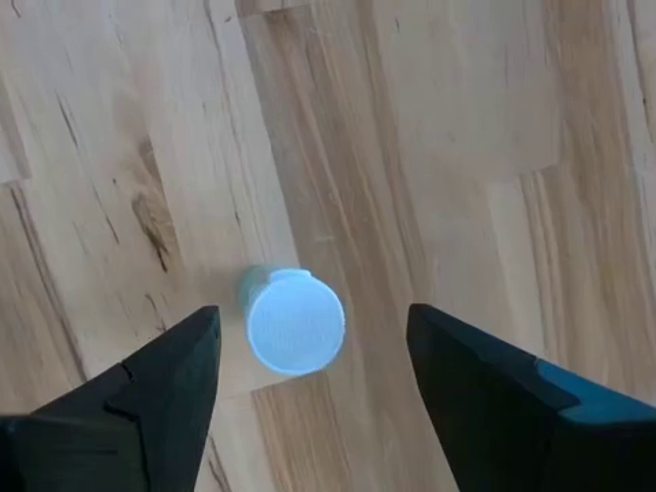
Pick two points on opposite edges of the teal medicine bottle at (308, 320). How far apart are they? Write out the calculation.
True span: about 2.7 cm
Edge pixels: (245, 320), (345, 320)
Apparent span = 345 - 245 = 100 px
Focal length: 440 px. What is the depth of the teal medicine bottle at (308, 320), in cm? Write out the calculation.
Distance from the camera = focal length * true span / apparent span = 440 * 2.7 / 100 = 11.9 cm
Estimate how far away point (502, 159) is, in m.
0.191
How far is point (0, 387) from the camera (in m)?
0.159
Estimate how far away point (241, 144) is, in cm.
17.1
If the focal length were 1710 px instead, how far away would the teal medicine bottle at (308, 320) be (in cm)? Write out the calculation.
Distance from the camera = focal length * true span / apparent span = 1710 * 2.7 / 100 = 46.2 cm
